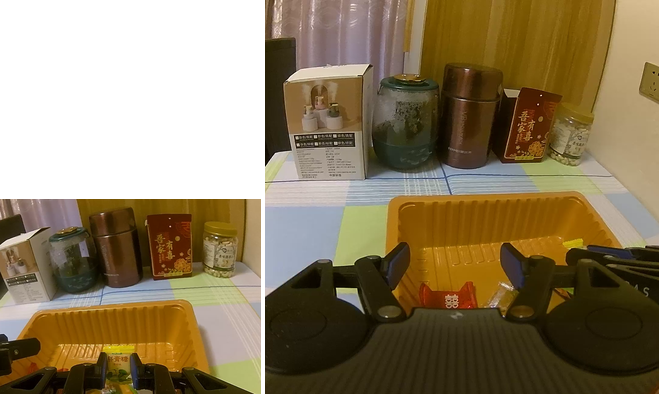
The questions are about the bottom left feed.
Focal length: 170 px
Give me the width of the brown flask near x=116, y=249, please. Roughly is fine. 4 in.
Tell me which of the red carton near x=170, y=247 and the yellow-green candy packet near x=118, y=368 sits nearer to the lens. The yellow-green candy packet.
